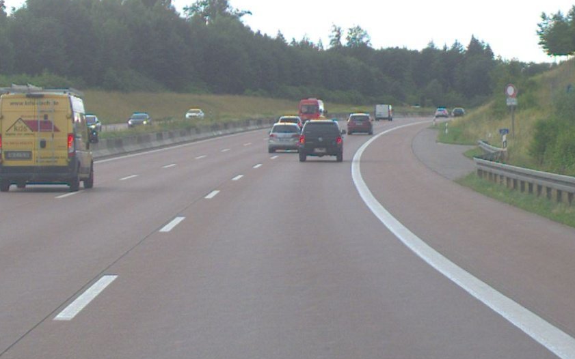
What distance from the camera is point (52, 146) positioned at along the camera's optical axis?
5694cm

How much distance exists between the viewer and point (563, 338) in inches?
701

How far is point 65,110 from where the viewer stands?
5699 centimetres

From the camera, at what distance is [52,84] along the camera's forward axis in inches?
2270

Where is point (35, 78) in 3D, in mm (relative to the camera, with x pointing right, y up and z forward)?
(-6119, 2448, 57003)

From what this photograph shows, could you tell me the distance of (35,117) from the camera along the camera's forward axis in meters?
57.0

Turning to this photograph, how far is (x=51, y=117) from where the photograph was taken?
57.0 metres

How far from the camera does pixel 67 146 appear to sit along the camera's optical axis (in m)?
57.0

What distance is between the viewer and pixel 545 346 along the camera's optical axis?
669 inches

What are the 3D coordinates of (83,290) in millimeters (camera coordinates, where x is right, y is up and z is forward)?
(-1977, -1069, 22671)

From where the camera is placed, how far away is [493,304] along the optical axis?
69.0ft

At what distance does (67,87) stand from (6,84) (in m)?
1.79

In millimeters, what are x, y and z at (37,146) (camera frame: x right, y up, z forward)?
(-6092, 807, 56966)
